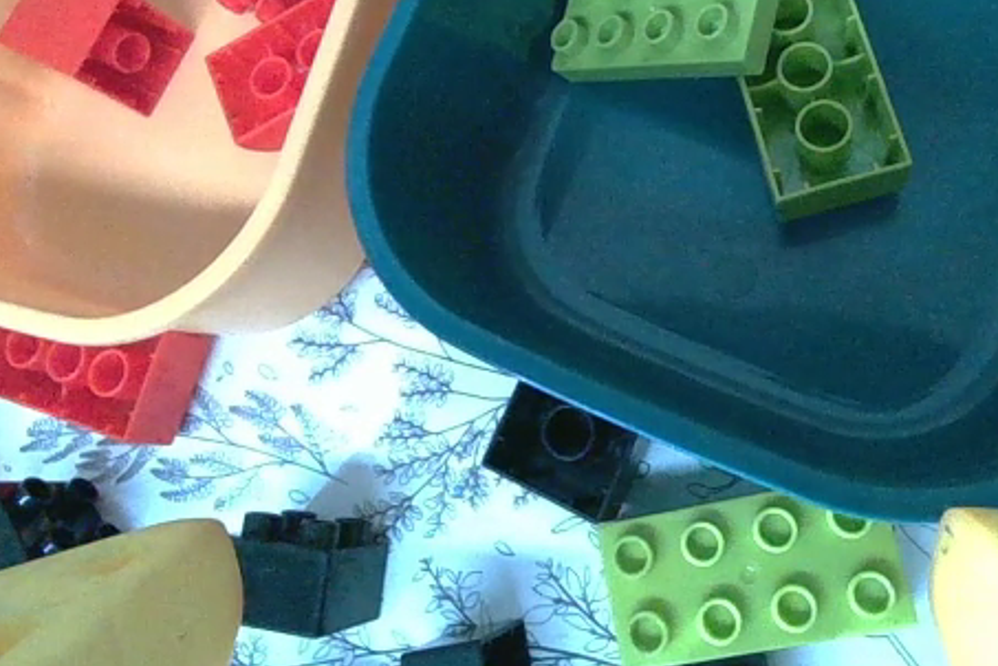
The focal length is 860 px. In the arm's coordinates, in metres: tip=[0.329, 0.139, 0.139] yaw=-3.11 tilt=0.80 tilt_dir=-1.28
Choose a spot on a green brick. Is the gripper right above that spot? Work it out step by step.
Green brick: at (752, 574)
Where the gripper would land: (701, 538)
Offset right in the image ~ 0.010 m
Offset up in the image ~ -0.007 m
Image right, in the arm's axes = (cos(yaw), sin(yaw)) = (cos(-3.11), sin(-3.11)) = (-1.000, -0.032)
Image up, in the arm's axes = (-sin(yaw), cos(yaw)) = (0.032, -1.000)
Move = offset right * image right + offset up * image up = 0.010 * (-1.000, -0.032) + (-0.007) * (0.032, -1.000) = (-0.010, 0.007) m
New position = tip + move = (0.329, 0.139) + (-0.010, 0.007) = (0.319, 0.146) m
Length of the move = sqrt((-0.010)**2 + 0.007**2) = 0.012 m
Lined up (within 0.02 m)? 0.012 < 0.02, so yes
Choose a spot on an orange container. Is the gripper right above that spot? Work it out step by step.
Orange container: at (47, 210)
Where the gripper would land: (701, 538)
Offset right in the image ~ -0.208 m
Offset up in the image ~ 0.103 m
Image right, in the arm's axes = (cos(yaw), sin(yaw)) = (cos(-3.11), sin(-3.11)) = (-1.000, -0.032)
Image up, in the arm's axes = (-sin(yaw), cos(yaw)) = (0.032, -1.000)
Move = offset right * image right + offset up * image up = -0.208 * (-1.000, -0.032) + 0.103 * (0.032, -1.000) = (0.211, -0.096) m
New position = tip + move = (0.329, 0.139) + (0.211, -0.096) = (0.540, 0.043) m
Length of the move = sqrt(0.211**2 + (-0.096)**2) = 0.232 m
Lined up (within 0.02 m)? 0.232 >= 0.02, so no
